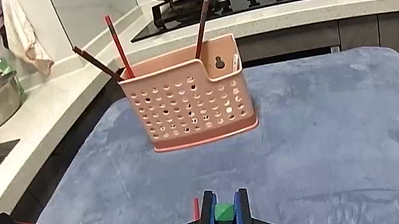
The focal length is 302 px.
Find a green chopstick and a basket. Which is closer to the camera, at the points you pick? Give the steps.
Green chopstick: at (223, 213), depth ~ 11.3 cm
Basket: at (188, 104), depth ~ 46.0 cm
Depths: 11.3 < 46.0
Closer: green chopstick
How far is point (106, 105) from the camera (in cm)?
83.9
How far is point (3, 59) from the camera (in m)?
0.919
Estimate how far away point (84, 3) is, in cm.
96.5
